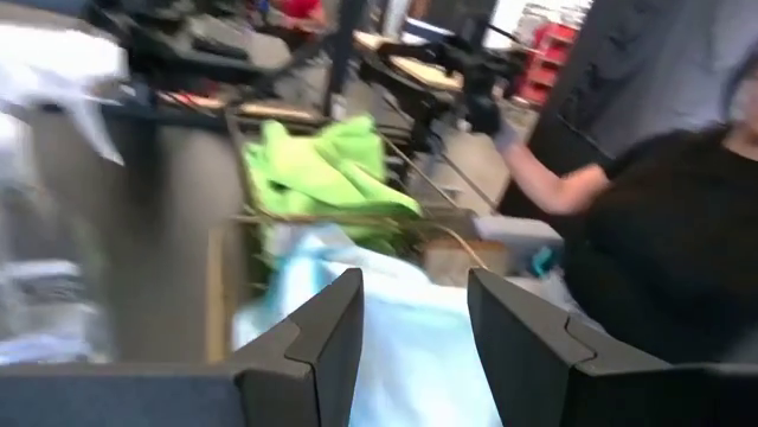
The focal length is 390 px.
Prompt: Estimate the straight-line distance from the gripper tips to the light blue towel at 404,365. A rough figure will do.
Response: 13 cm

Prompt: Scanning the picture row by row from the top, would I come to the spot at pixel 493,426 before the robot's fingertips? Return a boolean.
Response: false

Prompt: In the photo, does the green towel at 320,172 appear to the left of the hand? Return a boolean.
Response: true

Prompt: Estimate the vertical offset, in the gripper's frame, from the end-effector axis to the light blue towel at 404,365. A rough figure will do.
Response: 10 cm down

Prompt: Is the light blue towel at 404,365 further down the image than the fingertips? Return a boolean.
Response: true

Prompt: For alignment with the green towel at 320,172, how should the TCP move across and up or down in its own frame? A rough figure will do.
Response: 8 cm left / 4 cm down

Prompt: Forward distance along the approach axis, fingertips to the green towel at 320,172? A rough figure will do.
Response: 32 cm

